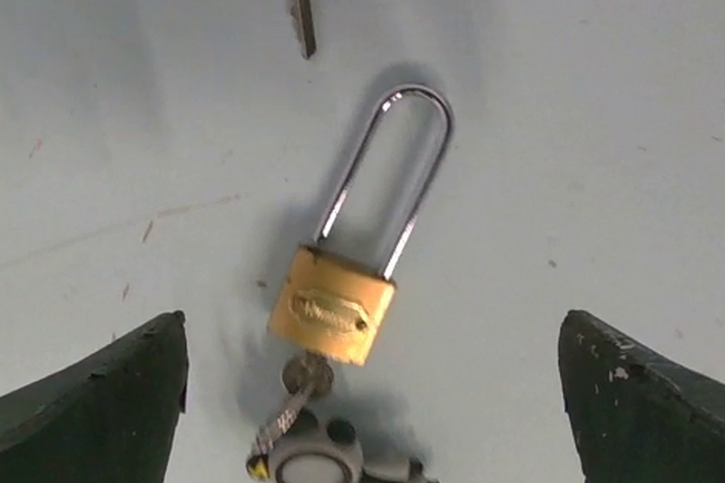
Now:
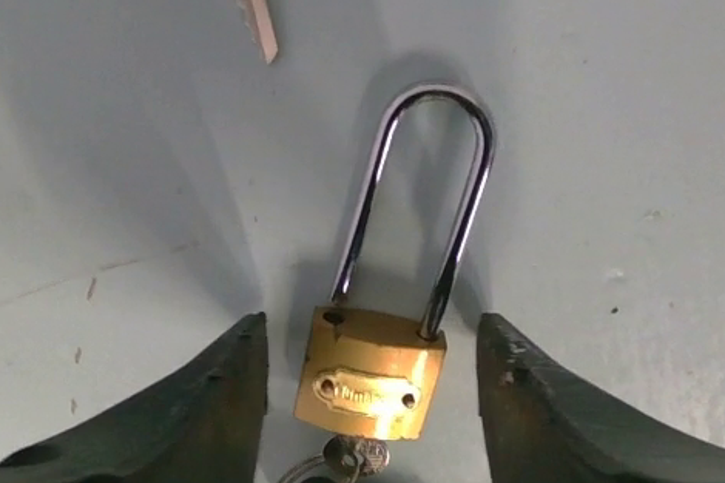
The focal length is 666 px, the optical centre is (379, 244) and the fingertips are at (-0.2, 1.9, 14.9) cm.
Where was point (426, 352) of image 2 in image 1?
[379, 286]
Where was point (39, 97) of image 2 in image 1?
[133, 76]
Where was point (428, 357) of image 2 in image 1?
[380, 290]
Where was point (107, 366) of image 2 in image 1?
[148, 300]
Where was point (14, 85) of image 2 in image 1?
[117, 65]
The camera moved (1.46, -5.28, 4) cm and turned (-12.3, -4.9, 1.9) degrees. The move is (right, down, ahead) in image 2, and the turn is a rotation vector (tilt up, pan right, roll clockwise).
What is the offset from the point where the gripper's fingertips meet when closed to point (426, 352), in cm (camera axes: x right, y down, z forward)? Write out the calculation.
Same point in image 1: (379, 286)
Lens distortion: small
Without the rotation = (379, 286) rotated by (12.3, 4.9, -1.9) degrees = (436, 141)
Shift in y = 141 - 352 = -211 px
Pixels from centre = 141 - 244 = -103 px
Depth = (focal length * move down - pixels from centre * move ahead) / shift = (666 * (-5.28) - (-103) * 4) / (-211) = (-3516.48 - (-412)) / (-211) = -3104.48 / (-211) = 14.7 cm
Right of the camera = (x - centre x) * depth / focal length = (426 - 379) * 14.7 / 666 = 1.0 cm
Down from the camera = (y - centre y) * depth / focal length = (352 - 244) * 14.7 / 666 = 2.4 cm
From the fingertips = (right, down, depth) - fingertips = (1.0, 2.4, 14.7) - (-0.2, 1.9, 14.9) = (1.2, 0.5, -0.2) cm
Is that point where the fingertips would close? yes
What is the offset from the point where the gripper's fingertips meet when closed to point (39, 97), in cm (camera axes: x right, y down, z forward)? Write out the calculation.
Same point in image 1: (133, 76)
Lens distortion: small
Without the rotation = (133, 76) rotated by (12.3, 4.9, -1.9) degrees = (171, -72)
Shift in y = -72 - 97 = -169 px
Pixels from centre = -72 - 244 = -316 px
Depth = (focal length * move down - pixels from centre * move ahead) / shift = (666 * (-5.28) - (-316) * 4) / (-169) = (-3516.48 - (-1264)) / (-169) = -2252.48 / (-169) = 13.3 cm
Right of the camera = (x - centre x) * depth / focal length = (39 - 379) * 13.3 / 666 = -6.8 cm
Down from the camera = (y - centre y) * depth / focal length = (97 - 244) * 13.3 / 666 = -2.9 cm
From the fingertips = (right, down, depth) - fingertips = (-6.8, -2.9, 13.3) - (-0.2, 1.9, 14.9) = (-6.6, -4.8, -1.6) cm
Is that point where the fingertips would close? no
